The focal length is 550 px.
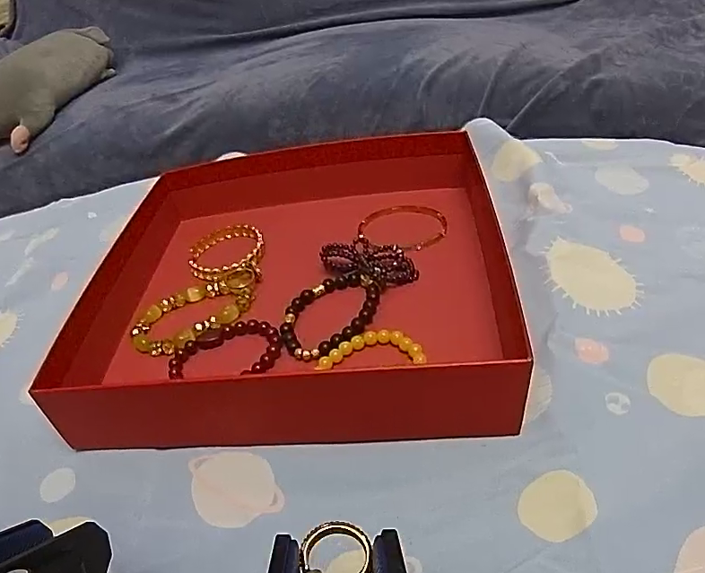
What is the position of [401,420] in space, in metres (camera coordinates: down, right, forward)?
(0.058, 0.022, 0.239)

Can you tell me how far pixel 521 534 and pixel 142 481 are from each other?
0.599 feet

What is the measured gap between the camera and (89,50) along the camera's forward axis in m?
1.18

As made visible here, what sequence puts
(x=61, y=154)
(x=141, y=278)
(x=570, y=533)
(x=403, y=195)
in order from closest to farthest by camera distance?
1. (x=570, y=533)
2. (x=141, y=278)
3. (x=403, y=195)
4. (x=61, y=154)

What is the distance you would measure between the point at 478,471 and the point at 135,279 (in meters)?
0.27

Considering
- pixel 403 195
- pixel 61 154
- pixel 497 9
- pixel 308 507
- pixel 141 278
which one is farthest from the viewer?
pixel 497 9

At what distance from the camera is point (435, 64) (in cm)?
89.1

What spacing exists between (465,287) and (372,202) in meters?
0.13

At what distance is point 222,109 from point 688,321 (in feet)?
2.74

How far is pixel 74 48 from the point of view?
1.14 m

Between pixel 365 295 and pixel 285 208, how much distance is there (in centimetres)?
14.0

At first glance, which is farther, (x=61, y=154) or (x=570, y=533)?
(x=61, y=154)

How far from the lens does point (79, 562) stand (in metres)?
0.13

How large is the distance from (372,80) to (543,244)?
65.2 cm

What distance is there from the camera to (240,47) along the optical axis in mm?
1205

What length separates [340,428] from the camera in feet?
0.80

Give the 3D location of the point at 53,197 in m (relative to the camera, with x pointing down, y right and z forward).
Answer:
(-0.206, -0.587, 0.995)

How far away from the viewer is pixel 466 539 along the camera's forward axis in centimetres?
20.6

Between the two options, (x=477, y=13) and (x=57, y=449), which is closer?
(x=57, y=449)

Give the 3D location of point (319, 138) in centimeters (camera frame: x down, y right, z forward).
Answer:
(-25.3, -5.3, 92.2)

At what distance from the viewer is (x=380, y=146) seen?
41.2cm

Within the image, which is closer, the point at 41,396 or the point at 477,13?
the point at 41,396

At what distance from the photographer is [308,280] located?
0.36 metres
